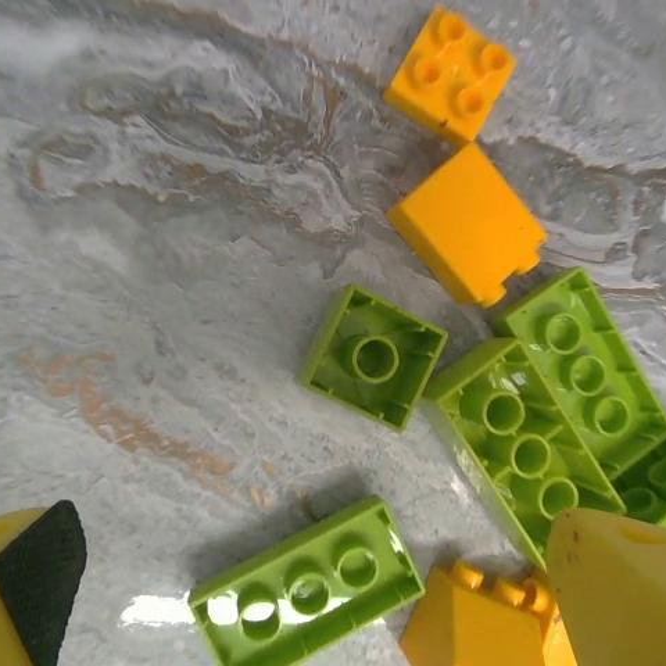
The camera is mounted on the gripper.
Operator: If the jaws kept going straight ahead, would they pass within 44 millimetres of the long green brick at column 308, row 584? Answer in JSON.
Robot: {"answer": false}
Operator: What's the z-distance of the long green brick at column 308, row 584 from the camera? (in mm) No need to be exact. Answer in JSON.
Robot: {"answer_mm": 164}
